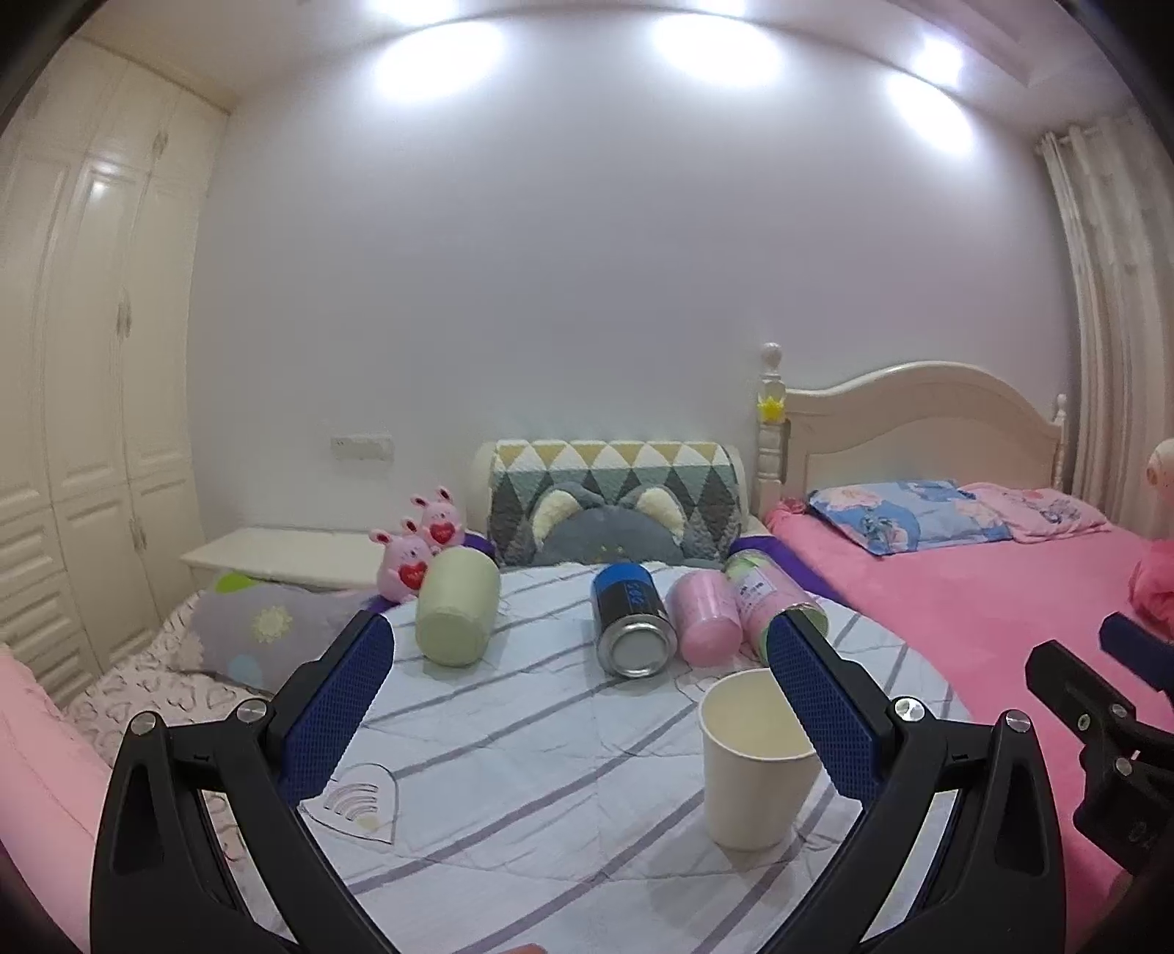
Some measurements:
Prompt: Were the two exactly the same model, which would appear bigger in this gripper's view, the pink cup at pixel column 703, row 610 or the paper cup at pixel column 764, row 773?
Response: The paper cup

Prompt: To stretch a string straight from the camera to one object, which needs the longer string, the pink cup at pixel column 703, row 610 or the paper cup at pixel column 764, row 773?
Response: The pink cup

